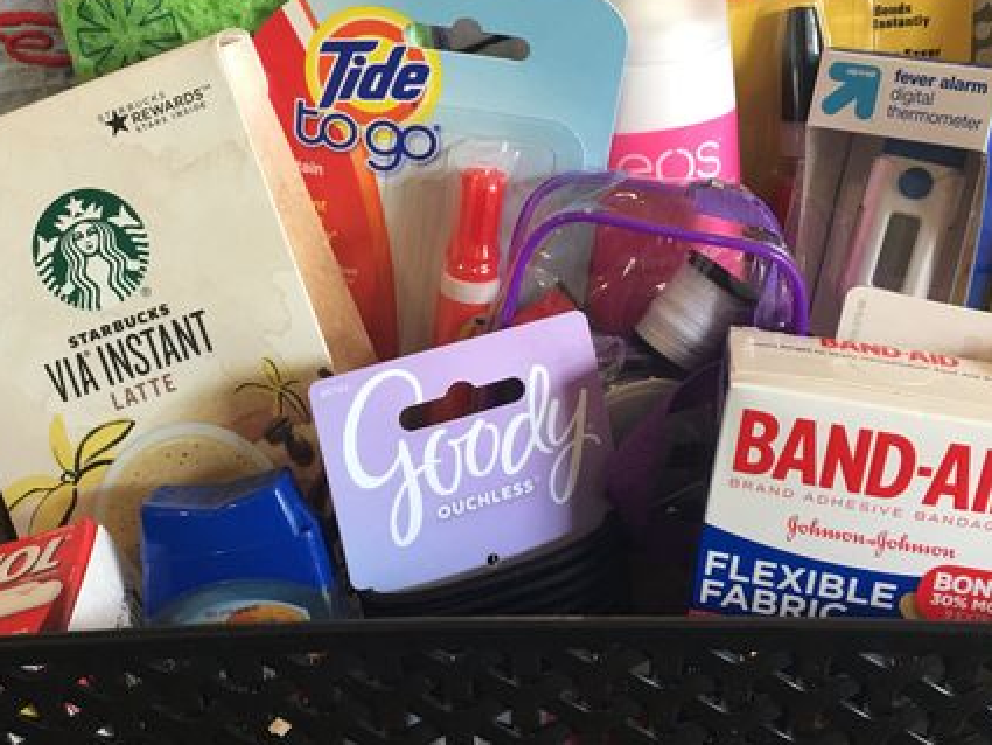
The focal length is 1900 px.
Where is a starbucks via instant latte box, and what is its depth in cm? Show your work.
Location: (129, 288)
Edges: (96, 82), (134, 554)
Size in pixels = sqrt((134 - 96)^2 + (554 - 82)^2) = 474 px
Actual size ≈ 12.6 cm
Distance = focal length * actual size / size in pixels = 1900 * 12.6 / 474 = 50.5 cm
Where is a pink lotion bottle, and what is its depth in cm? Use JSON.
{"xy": [664, 52], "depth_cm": 54.0}
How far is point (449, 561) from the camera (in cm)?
46.7
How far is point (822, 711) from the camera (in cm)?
41.3
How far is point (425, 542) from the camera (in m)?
0.465
